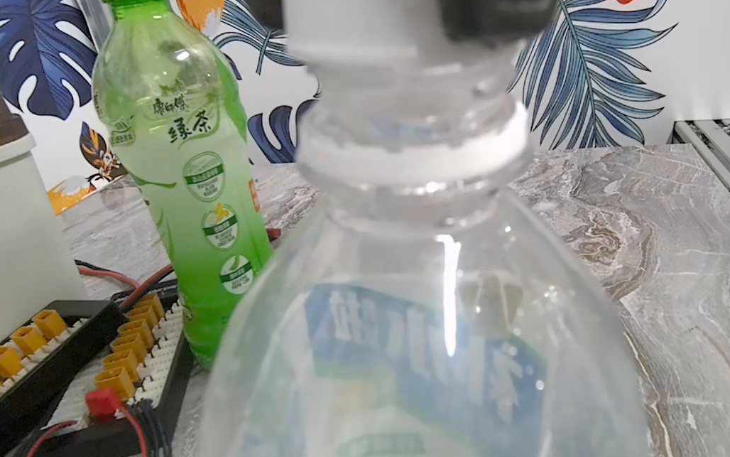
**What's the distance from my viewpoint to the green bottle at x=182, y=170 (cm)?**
25.2cm

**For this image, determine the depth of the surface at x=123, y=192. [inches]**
24.8in

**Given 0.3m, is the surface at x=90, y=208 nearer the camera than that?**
No

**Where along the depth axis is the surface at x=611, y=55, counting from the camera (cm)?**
51.4cm

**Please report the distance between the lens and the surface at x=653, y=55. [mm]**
499mm

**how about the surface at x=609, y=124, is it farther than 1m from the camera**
No

